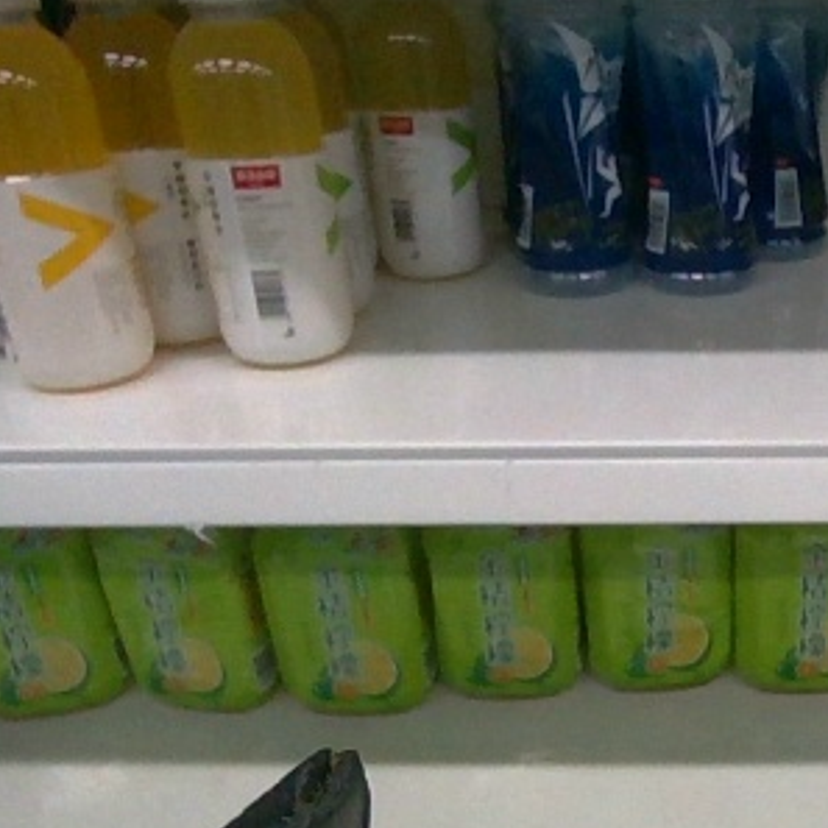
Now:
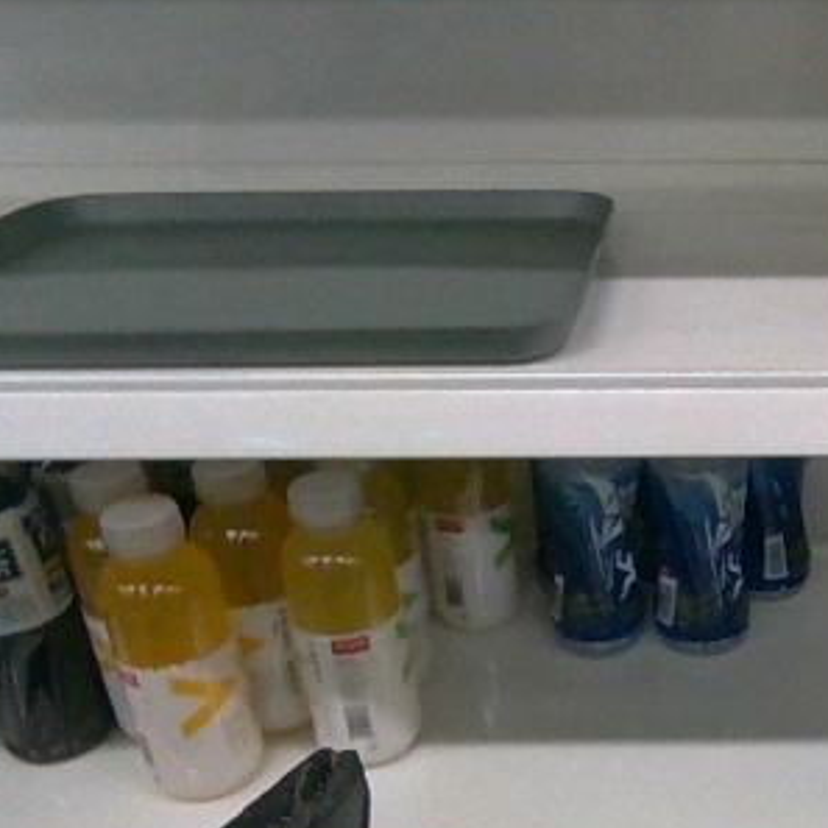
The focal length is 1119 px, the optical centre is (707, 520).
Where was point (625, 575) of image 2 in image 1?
[608, 186]
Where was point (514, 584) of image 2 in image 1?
[475, 220]
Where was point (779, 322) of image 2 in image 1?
out of view
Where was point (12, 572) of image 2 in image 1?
out of view
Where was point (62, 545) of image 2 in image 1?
out of view
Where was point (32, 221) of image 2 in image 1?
out of view
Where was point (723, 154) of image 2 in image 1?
out of view
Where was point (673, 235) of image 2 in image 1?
out of view
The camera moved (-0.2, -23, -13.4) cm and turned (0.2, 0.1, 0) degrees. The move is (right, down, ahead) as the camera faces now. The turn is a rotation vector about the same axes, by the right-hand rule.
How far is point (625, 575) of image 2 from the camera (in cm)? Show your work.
Match in image 1: (608, 186)
Lens distortion: small
Without the rotation = (608, 186) rotated by (-0.2, -0.1, 0) degrees = (606, 190)
Parallax in y = 190 − 575 = -385 px
Pixels from centre = 190 − 520 = -330 px
Depth = (focal length × move down − pixels from centre × move ahead) ÷ parallax = (1119 × (-23) − (-330) × (-13.4)) ÷ (-385) = (-25737 − 4422) ÷ (-385) = -30159 ÷ (-385) = 78.3 cm
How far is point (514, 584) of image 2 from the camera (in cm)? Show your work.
Match in image 1: (475, 220)
Lens distortion: small
Without the rotation = (475, 220) rotated by (-0.2, -0.1, 0) degrees = (473, 224)
Parallax in y = 224 − 584 = -360 px
Pixels from centre = 224 − 520 = -296 px
Depth = (focal length × move down − pixels from centre × move ahead) ÷ parallax = (1119 × (-23) − (-296) × (-13.4)) ÷ (-360) = (-25737 − 3966.4) ÷ (-360) = -29703.4 ÷ (-360) = 82.5 cm
